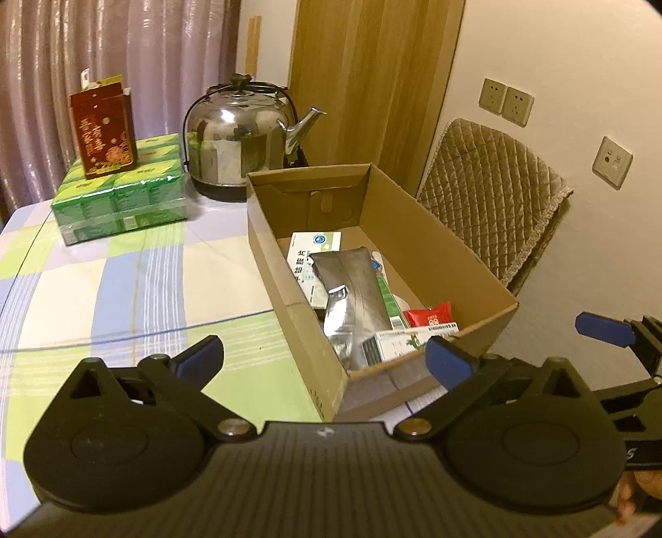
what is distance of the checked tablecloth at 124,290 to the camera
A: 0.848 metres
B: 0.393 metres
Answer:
B
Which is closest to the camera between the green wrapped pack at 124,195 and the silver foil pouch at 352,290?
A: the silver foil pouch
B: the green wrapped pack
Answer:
A
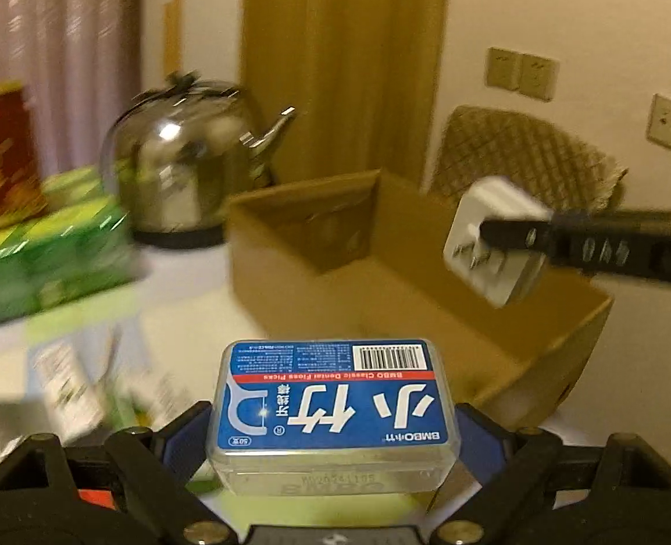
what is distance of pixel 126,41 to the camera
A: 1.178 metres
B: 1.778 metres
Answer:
A
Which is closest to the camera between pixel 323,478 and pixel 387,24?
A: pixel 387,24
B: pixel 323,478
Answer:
B
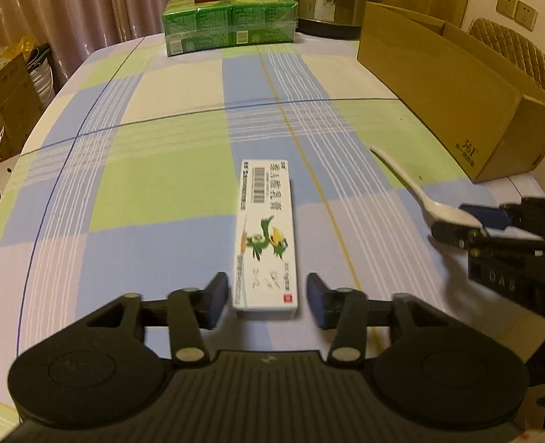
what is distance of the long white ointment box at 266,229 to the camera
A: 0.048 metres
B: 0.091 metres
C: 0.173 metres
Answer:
C
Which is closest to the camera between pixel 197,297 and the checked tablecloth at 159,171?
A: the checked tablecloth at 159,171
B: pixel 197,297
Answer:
B
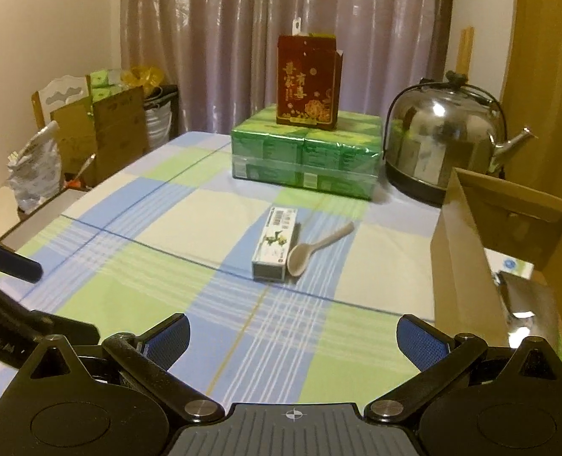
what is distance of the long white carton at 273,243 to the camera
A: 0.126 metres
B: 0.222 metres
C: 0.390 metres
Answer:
C
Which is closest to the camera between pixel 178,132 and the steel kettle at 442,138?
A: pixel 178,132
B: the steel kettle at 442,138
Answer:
B
